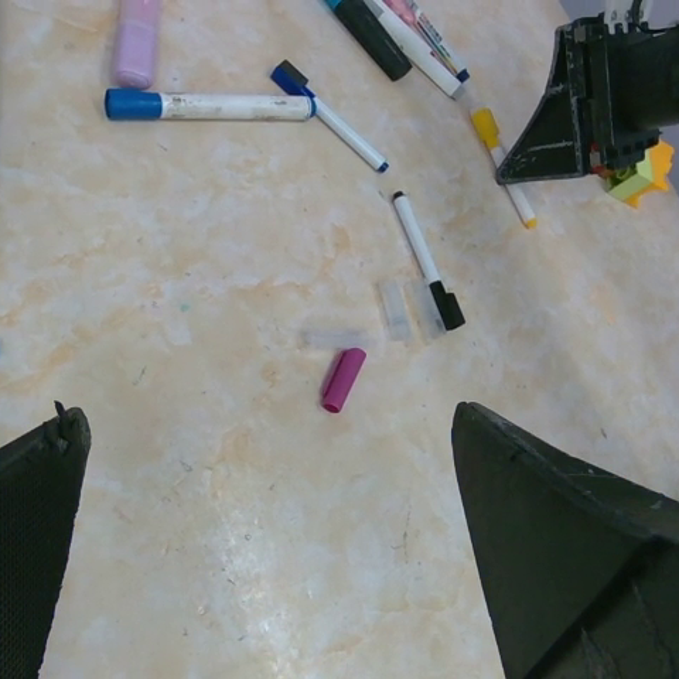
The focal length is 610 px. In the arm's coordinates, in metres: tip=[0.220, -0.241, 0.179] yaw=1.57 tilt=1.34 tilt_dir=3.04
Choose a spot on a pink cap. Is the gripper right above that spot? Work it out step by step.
Pink cap: at (350, 361)
Going straight down, the gripper lands at: (129, 520)
Error right in the image: about 0.116 m
Error up in the image: about 0.097 m
Image right, in the arm's axes = (cos(yaw), sin(yaw)) = (cos(1.57), sin(1.57)) = (0.001, 1.000)
Image up, in the arm's axes = (-sin(yaw), cos(yaw)) = (-1.000, 0.001)
Move = error right * image right + error up * image up = 0.116 * (0.001, 1.000) + 0.097 * (-1.000, 0.001) = (-0.097, 0.116) m
Target = tip + move = (0.220, -0.241) + (-0.097, 0.116) = (0.123, -0.125) m
Distance to move = sqrt((-0.097)^2 + 0.116^2) = 0.151 m
Lined up (within 0.02 m)? 0.151 >= 0.02, so no
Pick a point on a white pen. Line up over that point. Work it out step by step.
White pen: at (287, 77)
Going straight down, the gripper lands at: (129, 520)
Error right in the image: about 0.072 m
Error up in the image: about 0.299 m
Image right, in the arm's axes = (cos(yaw), sin(yaw)) = (cos(1.57), sin(1.57)) = (0.001, 1.000)
Image up, in the arm's axes = (-sin(yaw), cos(yaw)) = (-1.000, 0.001)
Move = error right * image right + error up * image up = 0.072 * (0.001, 1.000) + 0.299 * (-1.000, 0.001) = (-0.299, 0.072) m
Target = tip + move = (0.220, -0.241) + (-0.299, 0.072) = (-0.079, -0.169) m
Distance to move = sqrt((-0.299)^2 + 0.072^2) = 0.308 m
Lined up before the move (within 0.02 m)? 0.308 >= 0.02, so no
